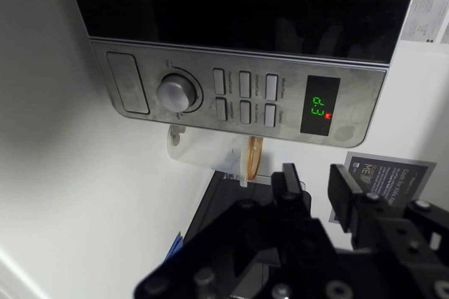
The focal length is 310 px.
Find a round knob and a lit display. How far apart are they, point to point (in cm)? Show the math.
Round knob: at (175, 93), depth ≈ 25.1 cm
Lit display: at (320, 91), depth ≈ 23.5 cm
Difference in the image plane ≈ 11.4 cm
Depth difference = 25.1 - 23.5 = 1.6 cm
Straight-line distance = √(difference in the image plane² + depth difference²) = √(11.4² + 1.6²) = 11.5 cm
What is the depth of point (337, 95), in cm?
23.4
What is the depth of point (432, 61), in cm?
66.1
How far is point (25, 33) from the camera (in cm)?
21.9
